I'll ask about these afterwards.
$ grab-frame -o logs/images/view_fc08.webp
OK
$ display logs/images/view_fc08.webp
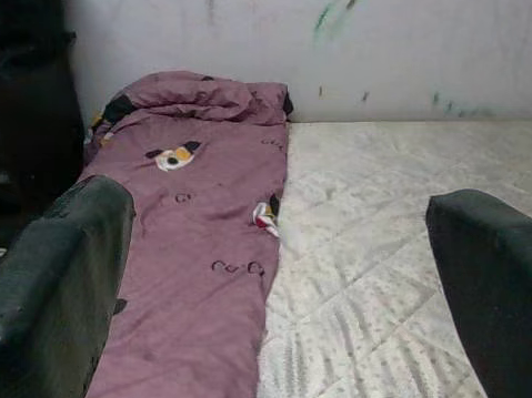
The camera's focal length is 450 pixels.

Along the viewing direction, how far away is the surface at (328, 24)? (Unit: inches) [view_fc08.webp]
Approximately 45.4 inches.

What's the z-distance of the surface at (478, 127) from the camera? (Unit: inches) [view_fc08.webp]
That's 47.2 inches.

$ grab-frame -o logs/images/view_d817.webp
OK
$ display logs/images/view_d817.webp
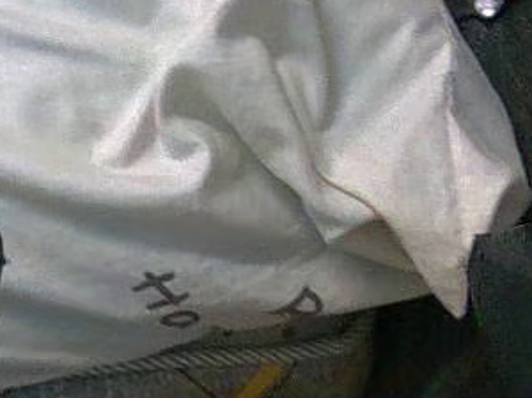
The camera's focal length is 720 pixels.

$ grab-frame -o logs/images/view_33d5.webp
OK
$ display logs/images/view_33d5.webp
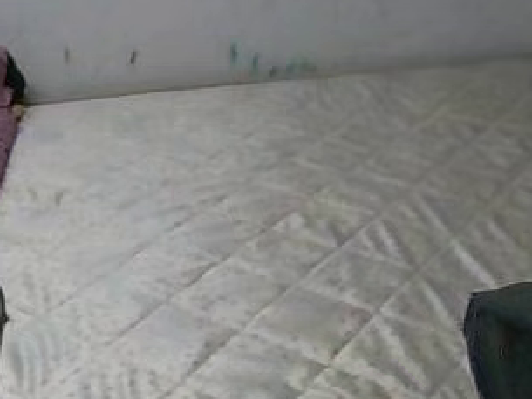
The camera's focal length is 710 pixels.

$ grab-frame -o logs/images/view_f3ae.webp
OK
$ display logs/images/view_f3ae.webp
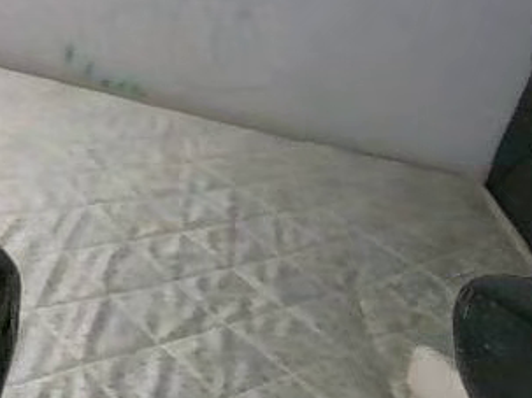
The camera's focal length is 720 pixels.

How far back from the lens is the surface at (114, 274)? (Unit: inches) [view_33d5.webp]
I'd say 32.0 inches.

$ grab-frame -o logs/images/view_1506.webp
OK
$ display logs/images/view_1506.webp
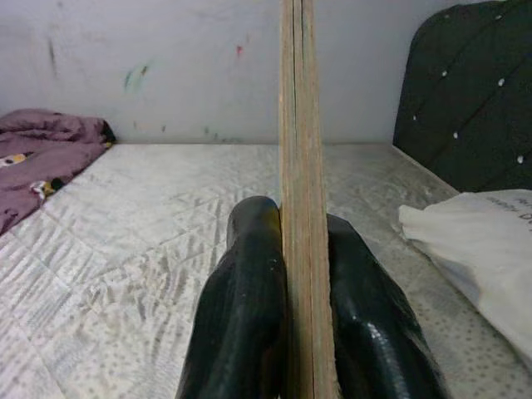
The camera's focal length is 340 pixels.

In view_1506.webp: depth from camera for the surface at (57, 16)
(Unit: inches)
50.7 inches, roughly.

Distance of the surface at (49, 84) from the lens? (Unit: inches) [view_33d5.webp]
Approximately 52.0 inches.

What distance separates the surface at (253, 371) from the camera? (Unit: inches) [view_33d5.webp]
It's roughly 26.2 inches from the lens.

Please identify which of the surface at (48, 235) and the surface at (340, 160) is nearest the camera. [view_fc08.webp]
Should be the surface at (48, 235).

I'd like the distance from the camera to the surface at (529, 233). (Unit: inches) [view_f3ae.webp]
I'd say 48.7 inches.

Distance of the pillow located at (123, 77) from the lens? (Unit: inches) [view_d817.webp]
The camera is 10.6 inches from the pillow located at (123, 77).

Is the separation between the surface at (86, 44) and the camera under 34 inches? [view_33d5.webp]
no

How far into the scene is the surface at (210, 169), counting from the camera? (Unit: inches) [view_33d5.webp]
Approximately 41.2 inches.

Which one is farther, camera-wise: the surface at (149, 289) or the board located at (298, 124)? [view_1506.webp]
The more distant is the surface at (149, 289).

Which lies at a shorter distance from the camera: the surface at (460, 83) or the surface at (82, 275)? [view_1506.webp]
the surface at (82, 275)

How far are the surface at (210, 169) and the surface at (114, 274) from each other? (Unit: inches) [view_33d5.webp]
Straight line: 11.2 inches.

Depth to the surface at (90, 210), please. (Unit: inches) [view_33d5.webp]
I'd say 37.4 inches.

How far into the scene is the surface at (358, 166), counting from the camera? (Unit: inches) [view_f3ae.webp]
That's 54.2 inches.

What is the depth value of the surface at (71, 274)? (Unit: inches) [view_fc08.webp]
It's roughly 2.6 inches from the lens.

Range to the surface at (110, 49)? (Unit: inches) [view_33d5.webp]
Around 52.0 inches.

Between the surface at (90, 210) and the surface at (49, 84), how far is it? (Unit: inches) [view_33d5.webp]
About 18.3 inches, straight-line.

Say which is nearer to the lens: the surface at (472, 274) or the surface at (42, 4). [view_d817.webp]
The surface at (472, 274) is nearer the lens.

